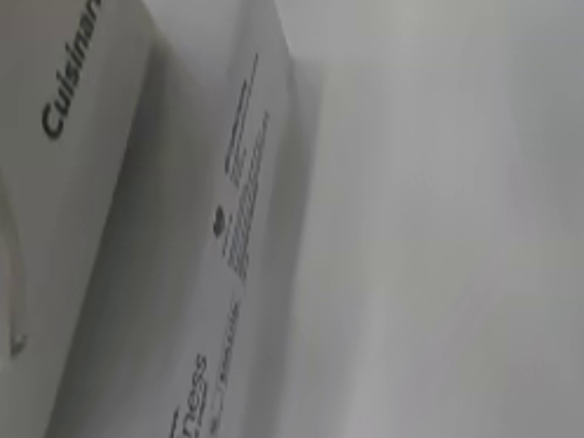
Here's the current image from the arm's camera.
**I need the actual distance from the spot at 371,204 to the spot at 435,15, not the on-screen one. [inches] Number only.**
3.4

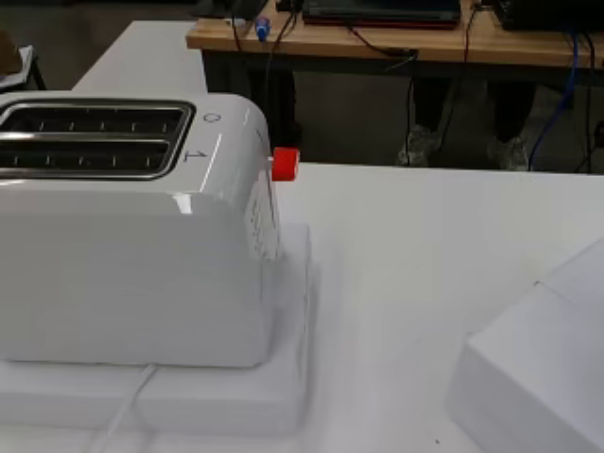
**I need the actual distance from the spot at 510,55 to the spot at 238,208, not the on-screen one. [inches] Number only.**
35.2

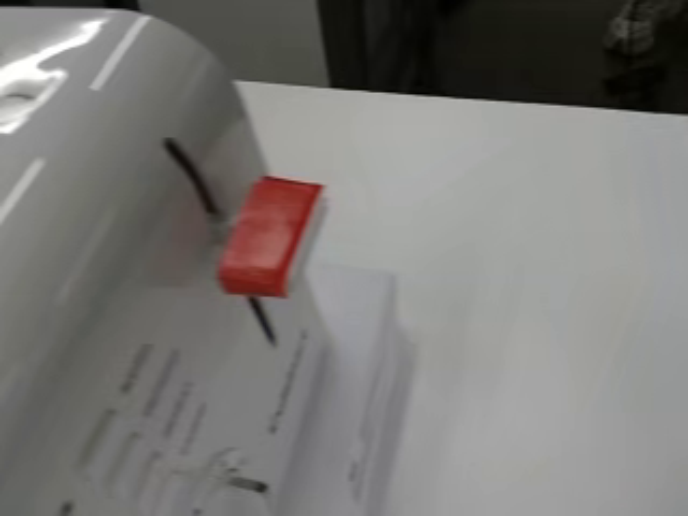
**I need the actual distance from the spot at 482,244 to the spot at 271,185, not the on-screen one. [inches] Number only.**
9.3

